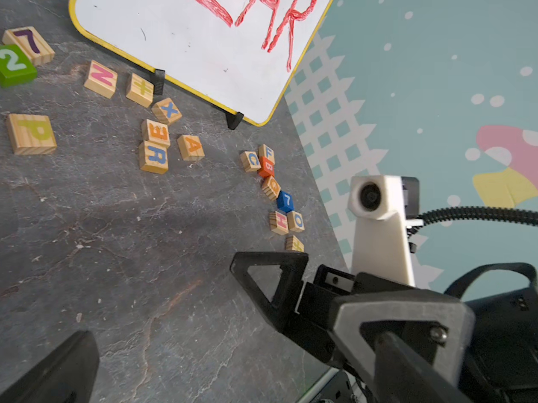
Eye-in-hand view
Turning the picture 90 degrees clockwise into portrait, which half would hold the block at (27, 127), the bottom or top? top
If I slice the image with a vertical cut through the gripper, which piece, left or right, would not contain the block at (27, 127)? right
